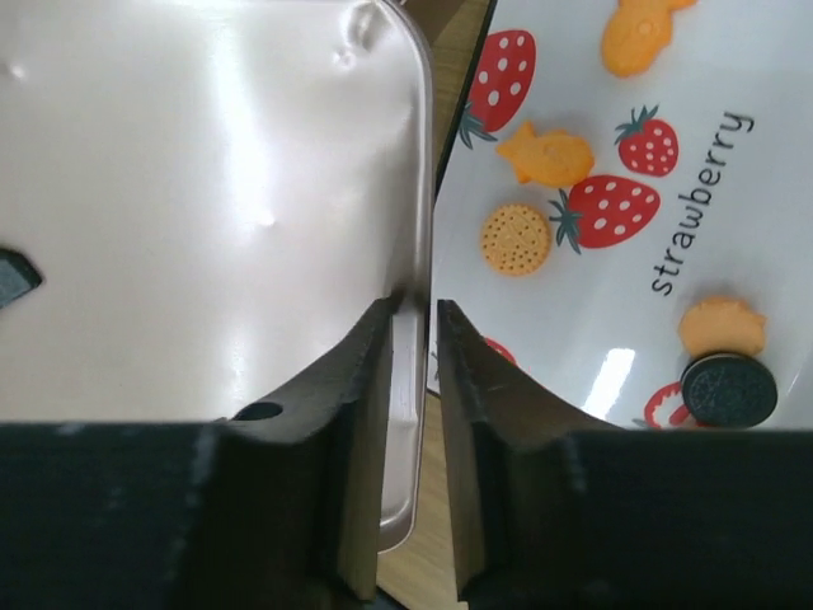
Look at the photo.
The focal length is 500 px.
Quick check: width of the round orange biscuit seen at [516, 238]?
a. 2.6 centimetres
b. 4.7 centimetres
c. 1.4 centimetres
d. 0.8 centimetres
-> b
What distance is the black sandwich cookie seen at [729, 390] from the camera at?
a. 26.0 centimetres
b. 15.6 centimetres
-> a
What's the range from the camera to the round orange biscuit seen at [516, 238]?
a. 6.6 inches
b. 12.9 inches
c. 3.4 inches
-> b
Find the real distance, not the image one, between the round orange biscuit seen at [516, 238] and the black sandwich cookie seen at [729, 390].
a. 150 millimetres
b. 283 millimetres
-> a
